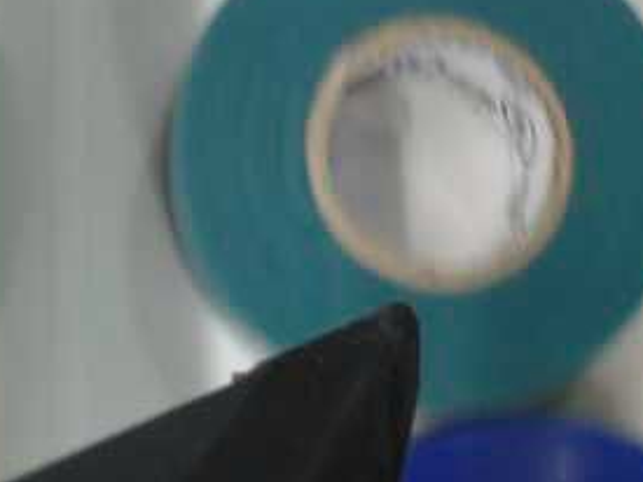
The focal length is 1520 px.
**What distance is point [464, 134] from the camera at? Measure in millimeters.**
229mm.

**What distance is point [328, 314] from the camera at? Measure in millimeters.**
202mm.

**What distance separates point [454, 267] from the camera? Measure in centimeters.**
22.6cm.

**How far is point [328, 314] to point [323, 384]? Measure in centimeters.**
8.1cm.

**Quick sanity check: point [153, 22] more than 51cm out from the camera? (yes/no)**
No.

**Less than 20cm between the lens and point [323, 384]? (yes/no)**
Yes.

